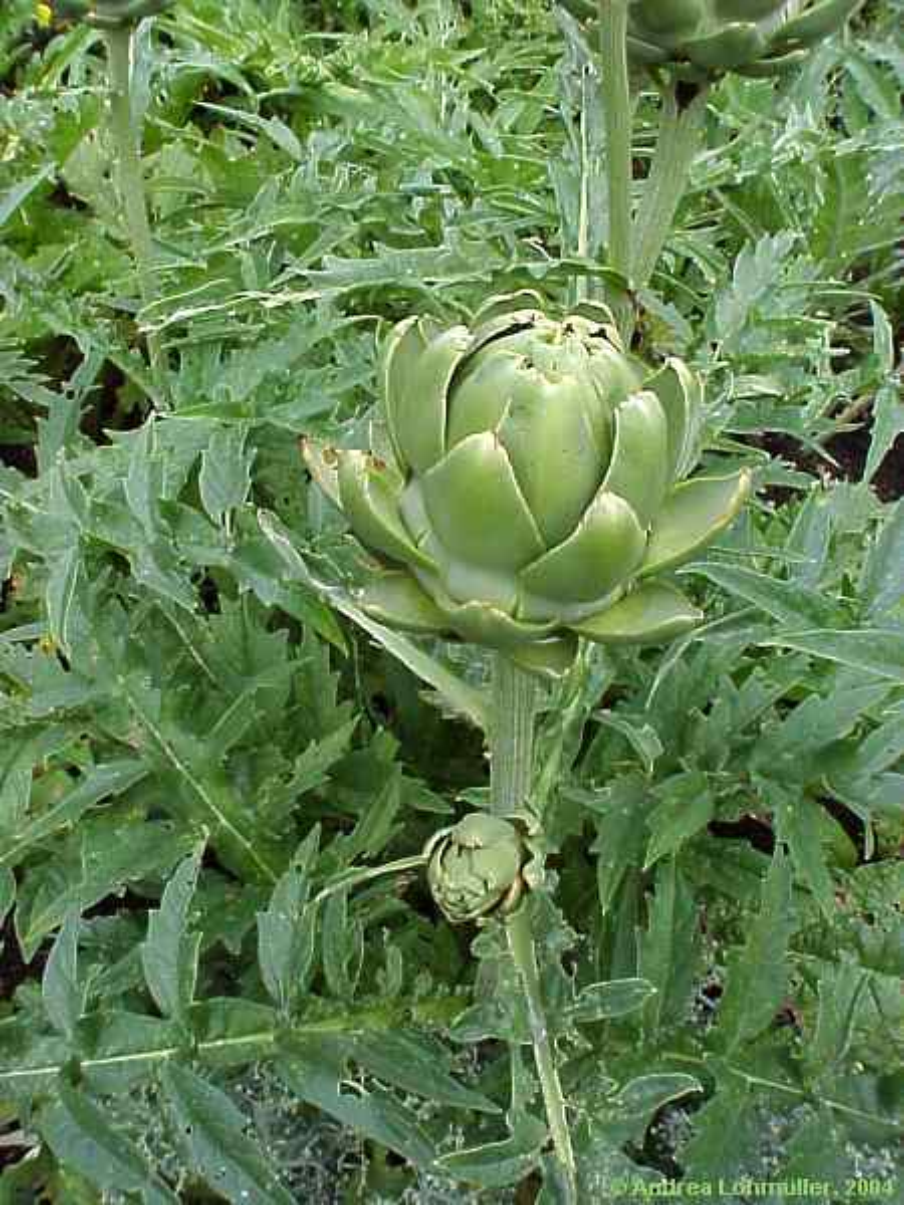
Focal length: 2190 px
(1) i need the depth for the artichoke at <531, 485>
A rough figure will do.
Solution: 61 cm
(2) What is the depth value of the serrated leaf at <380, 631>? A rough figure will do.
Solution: 72 cm
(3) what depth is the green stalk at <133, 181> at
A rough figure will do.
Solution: 97 cm
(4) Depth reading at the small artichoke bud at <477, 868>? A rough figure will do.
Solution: 66 cm
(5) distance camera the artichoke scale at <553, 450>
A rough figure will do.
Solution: 61 cm
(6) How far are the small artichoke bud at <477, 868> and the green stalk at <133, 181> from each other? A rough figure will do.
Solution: 43 cm
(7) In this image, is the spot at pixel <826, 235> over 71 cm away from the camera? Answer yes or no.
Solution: Yes
